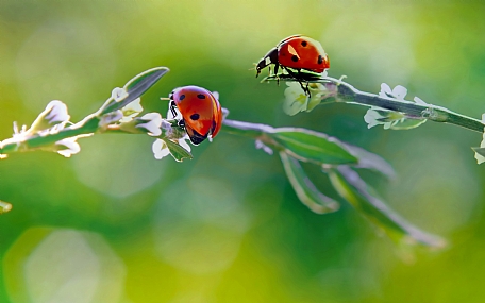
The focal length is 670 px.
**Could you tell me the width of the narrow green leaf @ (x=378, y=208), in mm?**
Maybe 3 mm.

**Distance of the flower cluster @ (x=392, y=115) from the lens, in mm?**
66 mm from the camera.

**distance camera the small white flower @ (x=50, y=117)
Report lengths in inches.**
Roughly 2.5 in.

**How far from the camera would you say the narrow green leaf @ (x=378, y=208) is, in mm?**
I'd estimate 82 mm.

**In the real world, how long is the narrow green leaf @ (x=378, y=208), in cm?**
Estimated 1.7 cm.

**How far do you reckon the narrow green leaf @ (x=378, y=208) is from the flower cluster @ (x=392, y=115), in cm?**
roughly 1.9 cm

